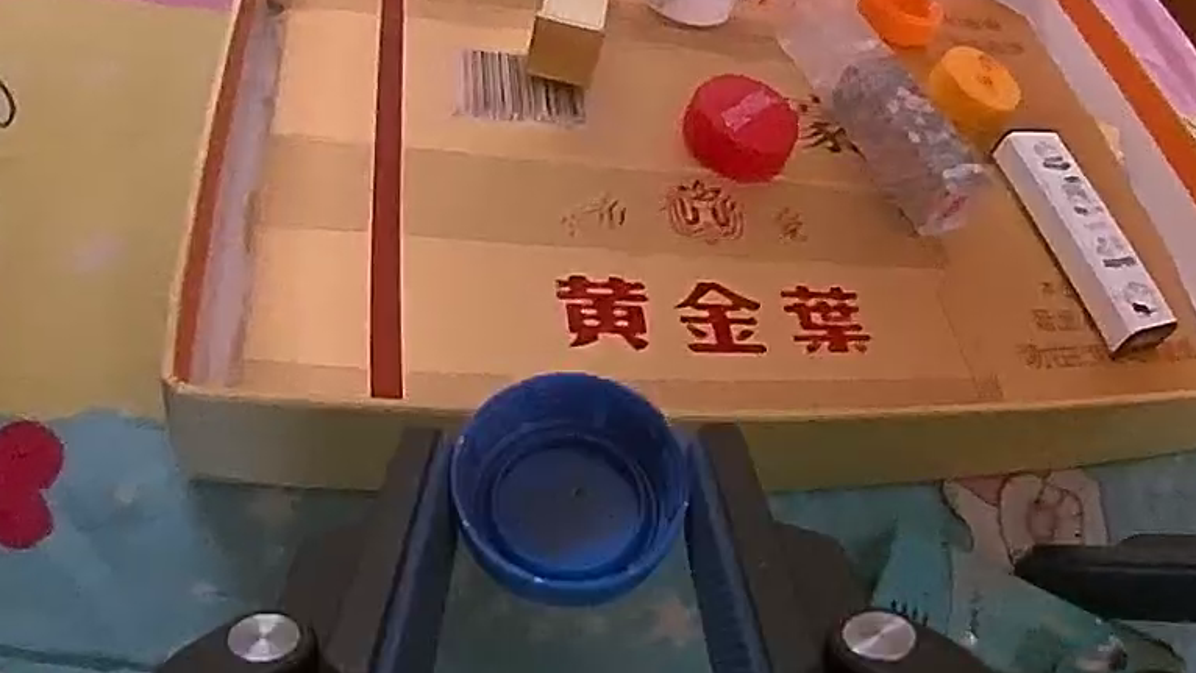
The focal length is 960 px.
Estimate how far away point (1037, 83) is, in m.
0.325
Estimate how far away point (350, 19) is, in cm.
25.4
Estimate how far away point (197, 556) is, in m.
0.149
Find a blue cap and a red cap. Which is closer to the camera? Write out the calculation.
Blue cap: pixel (570, 520), depth ≈ 12.4 cm
Red cap: pixel (742, 128), depth ≈ 24.2 cm
Comparison: 12.4 < 24.2
Closer: blue cap
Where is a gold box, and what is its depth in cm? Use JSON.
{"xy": [570, 27], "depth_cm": 23.8}
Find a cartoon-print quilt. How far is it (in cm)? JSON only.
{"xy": [39, 83], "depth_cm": 21.2}
